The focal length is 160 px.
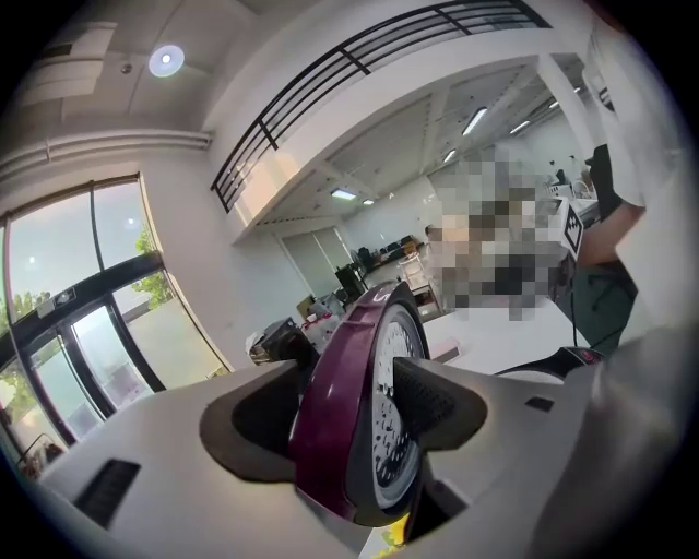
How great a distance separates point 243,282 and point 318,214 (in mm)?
3375

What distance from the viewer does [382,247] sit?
20.464ft

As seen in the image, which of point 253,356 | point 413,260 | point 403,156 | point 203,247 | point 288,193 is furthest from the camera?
point 413,260

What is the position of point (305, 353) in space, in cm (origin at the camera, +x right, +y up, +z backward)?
(-54.0, -100.4, -211.7)

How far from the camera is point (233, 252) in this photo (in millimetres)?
2631

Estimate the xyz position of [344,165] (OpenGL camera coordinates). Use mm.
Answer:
(-2, 2150, -2713)

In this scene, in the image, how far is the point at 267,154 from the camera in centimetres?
201.3

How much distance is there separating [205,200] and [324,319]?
319.5 cm

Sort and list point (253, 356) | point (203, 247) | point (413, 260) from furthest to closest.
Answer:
point (413, 260), point (203, 247), point (253, 356)

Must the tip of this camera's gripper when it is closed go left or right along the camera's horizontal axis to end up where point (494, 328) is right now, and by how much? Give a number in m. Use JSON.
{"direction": "right", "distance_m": 0.577}

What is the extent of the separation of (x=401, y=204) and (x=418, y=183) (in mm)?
1014

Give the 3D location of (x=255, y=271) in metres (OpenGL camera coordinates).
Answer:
(-1.701, 0.169, -2.901)

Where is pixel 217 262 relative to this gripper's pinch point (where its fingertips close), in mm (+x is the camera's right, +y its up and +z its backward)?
(-2112, 346, -2226)

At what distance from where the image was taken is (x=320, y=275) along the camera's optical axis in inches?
183.27

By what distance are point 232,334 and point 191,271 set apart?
114.1cm

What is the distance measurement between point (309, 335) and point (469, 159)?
6.914 m

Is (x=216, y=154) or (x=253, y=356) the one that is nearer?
(x=253, y=356)

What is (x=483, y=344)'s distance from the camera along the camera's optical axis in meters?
0.476

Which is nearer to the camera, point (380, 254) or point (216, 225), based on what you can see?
point (216, 225)

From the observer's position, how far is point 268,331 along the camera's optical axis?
2.024m

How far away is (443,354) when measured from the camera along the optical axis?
19.53 inches

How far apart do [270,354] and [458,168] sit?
7.096 m

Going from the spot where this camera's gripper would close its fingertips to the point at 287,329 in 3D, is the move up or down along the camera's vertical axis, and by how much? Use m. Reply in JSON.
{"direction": "down", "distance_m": 0.582}

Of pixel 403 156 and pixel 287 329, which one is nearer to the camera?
pixel 287 329

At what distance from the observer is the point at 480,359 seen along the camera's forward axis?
0.433 meters

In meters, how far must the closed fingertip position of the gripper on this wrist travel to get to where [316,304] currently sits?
3.472

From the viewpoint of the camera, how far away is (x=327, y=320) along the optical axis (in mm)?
2791
